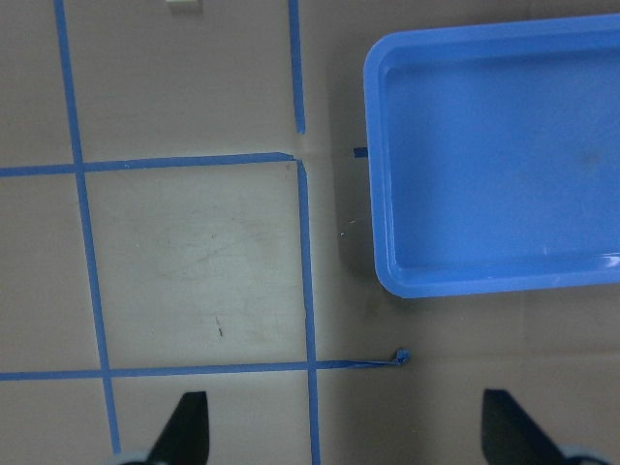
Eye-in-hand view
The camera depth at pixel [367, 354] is 51.5cm.
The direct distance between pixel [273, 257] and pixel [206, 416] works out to 35.6cm.
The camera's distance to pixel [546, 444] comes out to 11.2cm.
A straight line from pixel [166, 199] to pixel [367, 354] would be 28.5cm long.
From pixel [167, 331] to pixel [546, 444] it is 46.6cm.
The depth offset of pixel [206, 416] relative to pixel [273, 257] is -35.5cm.
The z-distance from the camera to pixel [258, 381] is 52.3cm.
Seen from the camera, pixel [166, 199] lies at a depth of 49.1cm.
